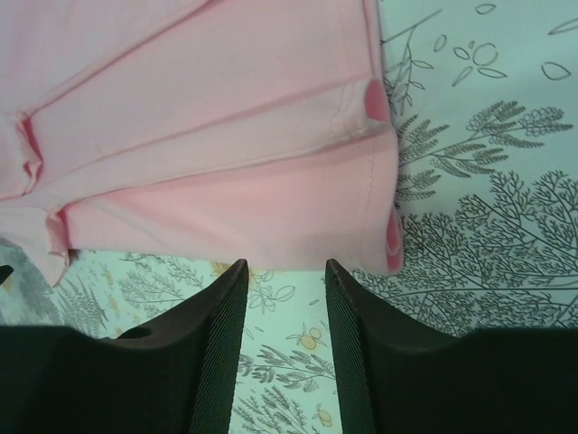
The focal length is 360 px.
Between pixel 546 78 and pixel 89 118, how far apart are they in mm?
323

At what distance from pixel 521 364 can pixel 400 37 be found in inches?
5.94

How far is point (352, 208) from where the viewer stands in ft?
0.585

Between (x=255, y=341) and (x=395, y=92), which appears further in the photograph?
(x=255, y=341)

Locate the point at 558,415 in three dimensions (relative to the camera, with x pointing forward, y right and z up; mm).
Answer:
(29, 22, -16)

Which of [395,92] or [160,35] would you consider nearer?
[395,92]

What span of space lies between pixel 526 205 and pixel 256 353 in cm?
20.8

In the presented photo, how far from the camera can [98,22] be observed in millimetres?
260

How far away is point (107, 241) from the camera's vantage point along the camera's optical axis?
0.342m

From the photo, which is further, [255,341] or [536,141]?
[255,341]

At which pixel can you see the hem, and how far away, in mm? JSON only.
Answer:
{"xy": [271, 231], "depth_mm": 217}

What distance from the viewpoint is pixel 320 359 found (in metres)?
0.235

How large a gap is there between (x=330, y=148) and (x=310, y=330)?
122 millimetres

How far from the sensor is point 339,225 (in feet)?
0.611

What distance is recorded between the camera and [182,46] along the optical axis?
0.220 meters

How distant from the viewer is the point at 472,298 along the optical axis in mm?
165

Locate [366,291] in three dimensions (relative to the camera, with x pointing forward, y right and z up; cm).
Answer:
(10.5, 2.3, -2.1)

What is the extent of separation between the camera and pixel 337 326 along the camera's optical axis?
0.349ft
